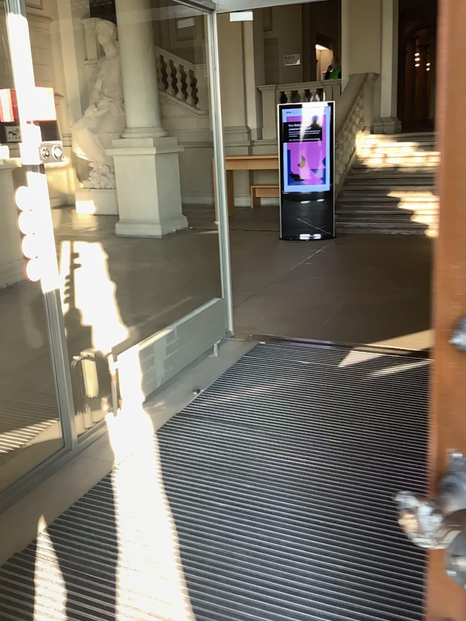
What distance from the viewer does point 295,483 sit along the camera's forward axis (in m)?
2.74

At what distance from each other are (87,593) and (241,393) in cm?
169

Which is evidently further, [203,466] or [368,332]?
[368,332]

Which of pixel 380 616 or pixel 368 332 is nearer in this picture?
pixel 380 616

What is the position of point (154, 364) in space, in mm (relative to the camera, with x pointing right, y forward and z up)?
(-462, 3641, -318)

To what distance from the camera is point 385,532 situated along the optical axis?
238 centimetres

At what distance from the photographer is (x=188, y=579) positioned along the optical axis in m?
2.20

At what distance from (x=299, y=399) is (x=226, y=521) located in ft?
3.88

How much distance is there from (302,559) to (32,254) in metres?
1.71

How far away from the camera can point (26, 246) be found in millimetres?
2793

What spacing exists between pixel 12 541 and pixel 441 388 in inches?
81.2

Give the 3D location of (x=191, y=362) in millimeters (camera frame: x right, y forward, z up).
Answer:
(-272, 4106, -340)

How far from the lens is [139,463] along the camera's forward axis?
116 inches

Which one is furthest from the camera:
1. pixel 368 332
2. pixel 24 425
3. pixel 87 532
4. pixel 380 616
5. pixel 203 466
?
pixel 368 332

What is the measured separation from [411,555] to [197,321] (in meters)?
2.15

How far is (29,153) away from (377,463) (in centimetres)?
209

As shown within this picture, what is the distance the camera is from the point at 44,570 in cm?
226

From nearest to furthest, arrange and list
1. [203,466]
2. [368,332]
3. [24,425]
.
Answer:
[203,466], [24,425], [368,332]

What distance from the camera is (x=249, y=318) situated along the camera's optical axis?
4972 millimetres

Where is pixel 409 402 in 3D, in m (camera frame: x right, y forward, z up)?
(0.99, 3.47, -0.51)

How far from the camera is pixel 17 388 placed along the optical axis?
390 centimetres

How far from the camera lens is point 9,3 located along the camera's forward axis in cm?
247
